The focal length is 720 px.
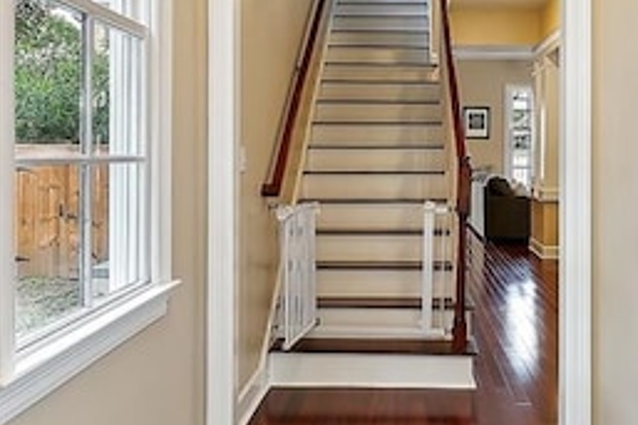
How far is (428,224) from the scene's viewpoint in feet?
13.0

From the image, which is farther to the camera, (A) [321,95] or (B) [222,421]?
(A) [321,95]

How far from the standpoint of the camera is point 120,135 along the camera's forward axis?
7.19ft

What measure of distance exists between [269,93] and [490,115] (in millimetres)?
7061

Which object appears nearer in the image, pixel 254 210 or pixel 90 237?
pixel 90 237

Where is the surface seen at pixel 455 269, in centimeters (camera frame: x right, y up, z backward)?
(78, -31, -405)

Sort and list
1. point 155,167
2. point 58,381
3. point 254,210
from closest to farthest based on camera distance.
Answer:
point 58,381, point 155,167, point 254,210

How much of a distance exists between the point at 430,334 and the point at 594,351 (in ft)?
5.17

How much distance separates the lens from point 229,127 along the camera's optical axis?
107 inches

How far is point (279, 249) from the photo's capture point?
4.32m

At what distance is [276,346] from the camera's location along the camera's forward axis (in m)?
3.92

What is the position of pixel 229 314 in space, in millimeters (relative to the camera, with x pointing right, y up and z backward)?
(-319, -369, -2754)

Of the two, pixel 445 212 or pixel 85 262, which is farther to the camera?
pixel 445 212

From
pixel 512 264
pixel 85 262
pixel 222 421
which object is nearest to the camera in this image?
pixel 85 262

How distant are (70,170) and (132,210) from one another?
424 millimetres

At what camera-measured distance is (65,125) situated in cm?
183

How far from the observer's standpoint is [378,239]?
4.62 metres

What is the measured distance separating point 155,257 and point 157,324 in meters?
0.21

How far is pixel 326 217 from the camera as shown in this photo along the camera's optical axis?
15.8 feet

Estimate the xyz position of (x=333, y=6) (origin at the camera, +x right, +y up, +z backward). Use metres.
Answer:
(0.15, 1.92, -6.63)

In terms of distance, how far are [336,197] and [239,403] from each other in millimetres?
2065

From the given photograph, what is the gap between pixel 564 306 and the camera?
260cm

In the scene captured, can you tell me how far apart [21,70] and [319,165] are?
377 centimetres
